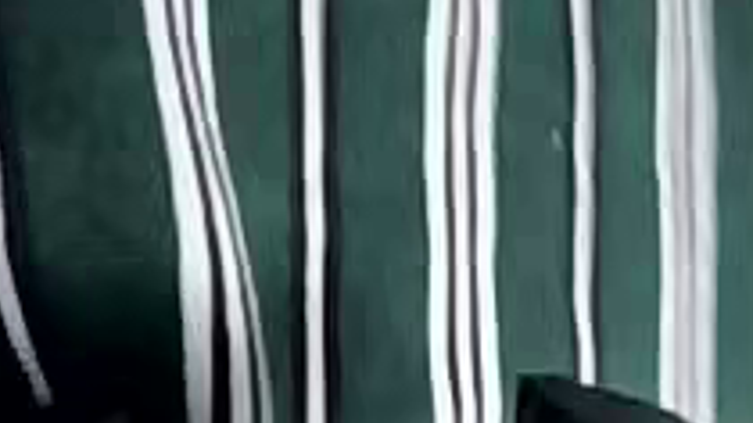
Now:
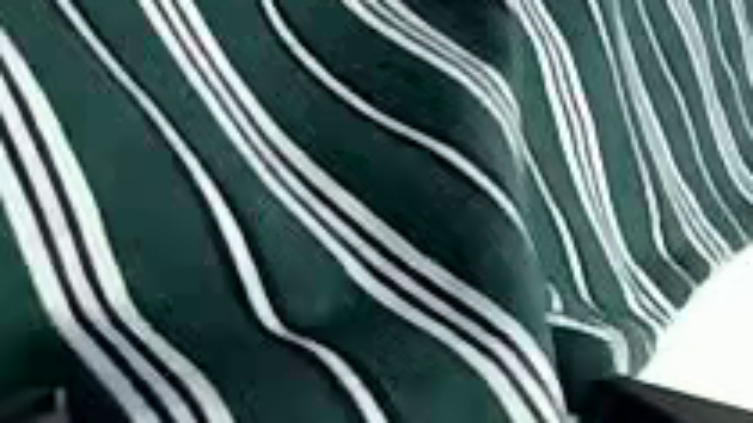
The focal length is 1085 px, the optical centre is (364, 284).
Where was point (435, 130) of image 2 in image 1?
moved
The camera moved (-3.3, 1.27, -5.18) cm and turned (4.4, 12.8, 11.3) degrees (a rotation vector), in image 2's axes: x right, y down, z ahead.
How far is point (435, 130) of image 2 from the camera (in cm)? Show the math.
Match in image 1: it moved, so can't triangulate
Depth ≈ 17.0 cm
